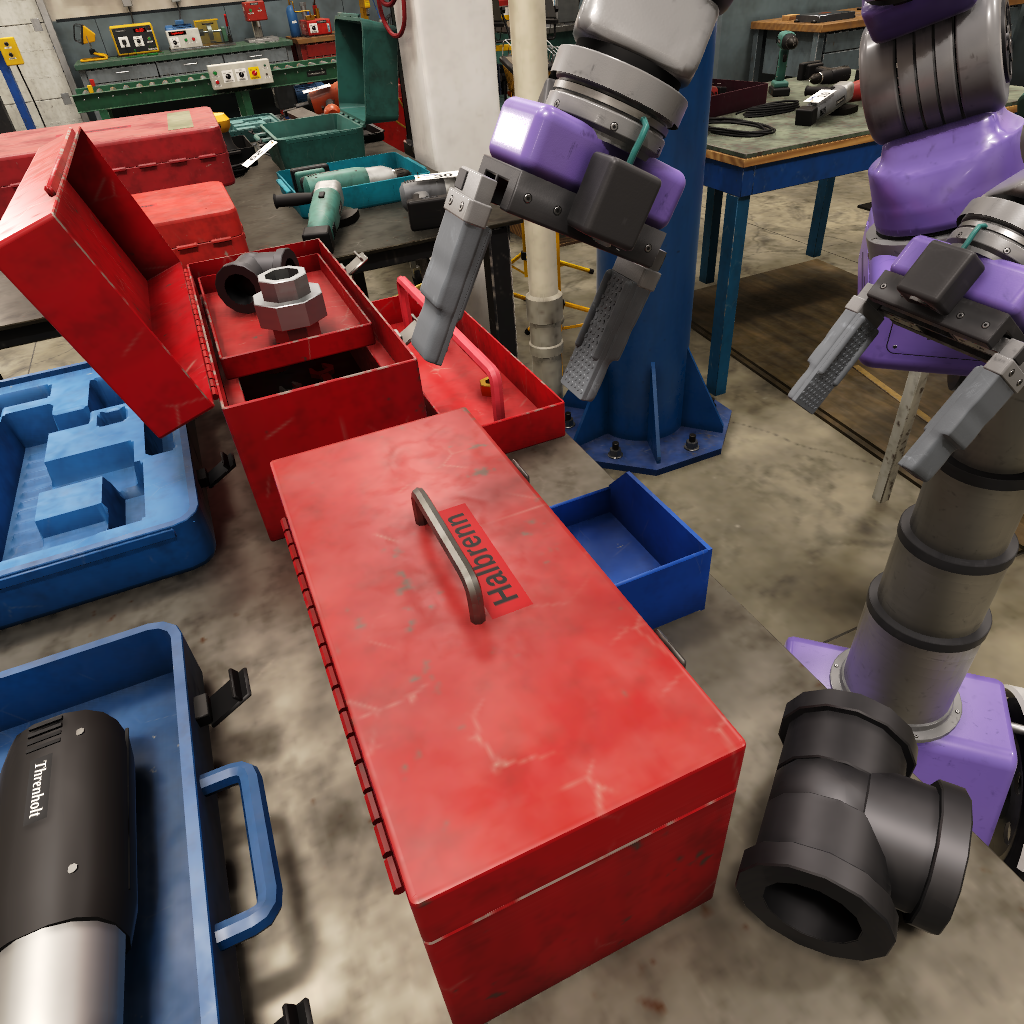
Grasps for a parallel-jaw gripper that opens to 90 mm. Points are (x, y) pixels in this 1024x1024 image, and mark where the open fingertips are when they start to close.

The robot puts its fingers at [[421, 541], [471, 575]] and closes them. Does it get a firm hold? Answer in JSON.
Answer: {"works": false, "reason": "too_narrow"}

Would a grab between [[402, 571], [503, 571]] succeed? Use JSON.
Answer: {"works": true}

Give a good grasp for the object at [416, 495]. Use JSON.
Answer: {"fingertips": [[425, 569], [469, 553]]}

